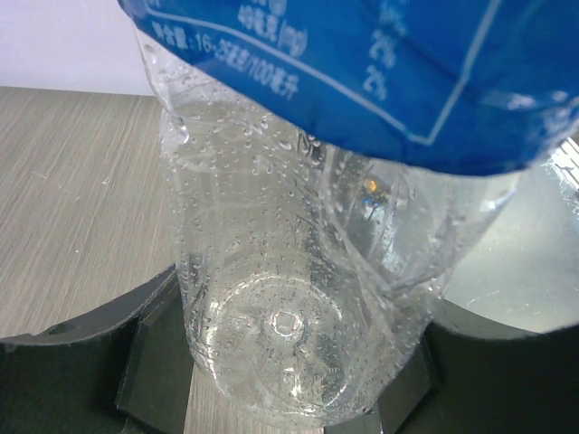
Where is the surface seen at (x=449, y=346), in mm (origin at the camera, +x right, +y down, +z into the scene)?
(30, 24, 66)

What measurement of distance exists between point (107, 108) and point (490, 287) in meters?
0.698

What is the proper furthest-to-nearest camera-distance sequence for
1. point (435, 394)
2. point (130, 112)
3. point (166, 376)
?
1. point (130, 112)
2. point (166, 376)
3. point (435, 394)

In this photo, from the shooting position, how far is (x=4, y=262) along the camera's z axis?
0.419 m

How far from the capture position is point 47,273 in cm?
41.6

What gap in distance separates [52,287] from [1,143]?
1.012ft

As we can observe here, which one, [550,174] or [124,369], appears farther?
[550,174]

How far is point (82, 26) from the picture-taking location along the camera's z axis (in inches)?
24.55

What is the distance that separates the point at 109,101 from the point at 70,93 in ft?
0.265

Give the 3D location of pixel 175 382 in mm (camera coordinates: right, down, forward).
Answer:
(-34, 49, 105)

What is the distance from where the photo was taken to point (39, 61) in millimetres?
664

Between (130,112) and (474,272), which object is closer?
(474,272)

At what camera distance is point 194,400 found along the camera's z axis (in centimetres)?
34.3

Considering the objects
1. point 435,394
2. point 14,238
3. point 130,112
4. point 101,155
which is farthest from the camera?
point 130,112

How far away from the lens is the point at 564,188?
2.076ft

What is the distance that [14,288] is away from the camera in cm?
39.9

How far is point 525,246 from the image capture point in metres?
0.527

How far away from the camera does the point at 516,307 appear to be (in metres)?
0.454

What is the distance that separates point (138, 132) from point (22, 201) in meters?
0.210

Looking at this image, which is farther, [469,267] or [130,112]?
[130,112]

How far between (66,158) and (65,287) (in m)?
0.243

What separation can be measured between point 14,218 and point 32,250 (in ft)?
0.220

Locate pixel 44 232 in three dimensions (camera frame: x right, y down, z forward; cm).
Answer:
(-31.7, 1.8, 45.3)
